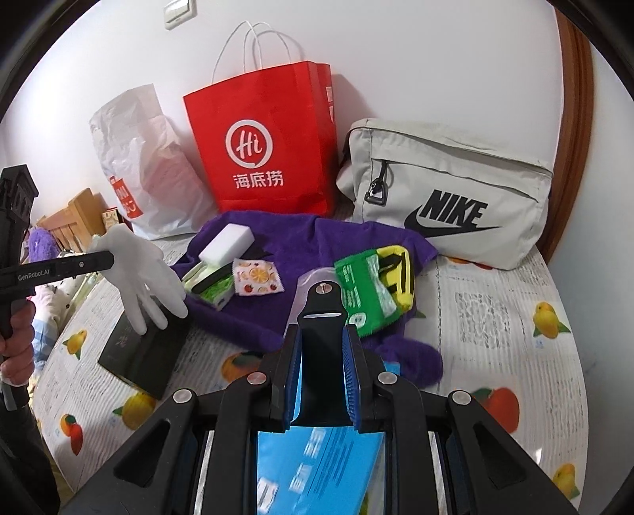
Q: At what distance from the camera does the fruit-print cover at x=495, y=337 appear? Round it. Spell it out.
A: Nine inches.
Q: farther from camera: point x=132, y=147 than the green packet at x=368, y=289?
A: Yes.
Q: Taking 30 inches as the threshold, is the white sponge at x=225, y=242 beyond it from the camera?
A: No.
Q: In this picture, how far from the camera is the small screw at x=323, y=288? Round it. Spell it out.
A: Six inches.
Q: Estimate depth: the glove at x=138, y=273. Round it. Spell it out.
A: Eight inches.
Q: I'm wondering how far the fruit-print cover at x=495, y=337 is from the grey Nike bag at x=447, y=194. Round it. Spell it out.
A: Eight inches.
